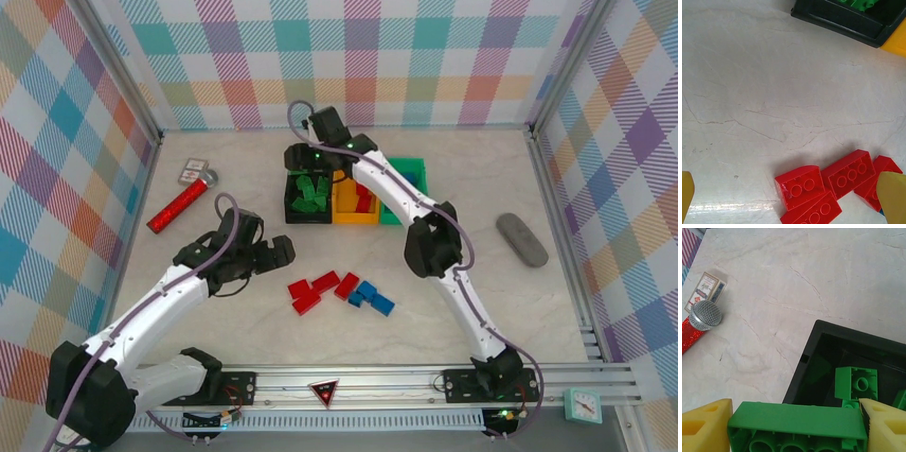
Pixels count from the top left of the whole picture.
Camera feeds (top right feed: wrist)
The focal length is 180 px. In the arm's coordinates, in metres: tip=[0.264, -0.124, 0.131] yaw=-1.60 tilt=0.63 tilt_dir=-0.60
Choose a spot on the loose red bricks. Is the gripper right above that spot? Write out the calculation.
Loose red bricks: at (826, 183)
Going straight down, the gripper lands at: (746, 151)
Gap right in the picture: about 0.088 m
Gap up in the picture: about -0.039 m
Picture right, in the arm's axes = (cos(yaw), sin(yaw)) = (cos(-1.60), sin(-1.60)) = (-0.029, -1.000)
Picture up, in the arm's axes = (-sin(yaw), cos(yaw)) = (1.000, -0.029)
Move = gap right * picture right + gap up * picture up = 0.088 * (-0.029, -1.000) + (-0.039) * (1.000, -0.029) = (-0.042, -0.087) m
Target = tip + move = (0.264, -0.124) + (-0.042, -0.087) = (0.222, -0.211) m
Distance to move = sqrt((-0.042)^2 + (-0.087)^2) = 0.097 m
Lined up (within 0.02 m)? 0.097 >= 0.02, so no
